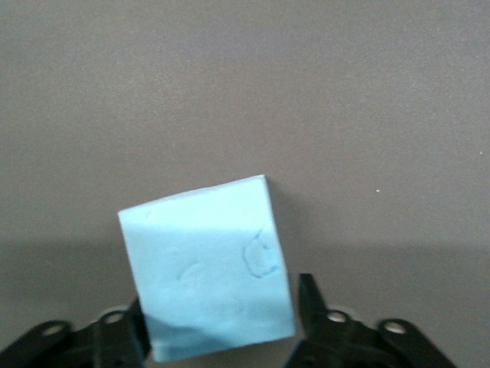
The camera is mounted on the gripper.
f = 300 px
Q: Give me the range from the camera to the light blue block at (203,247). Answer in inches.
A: approximately 4.6 in
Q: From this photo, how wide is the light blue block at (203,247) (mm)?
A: approximately 60 mm
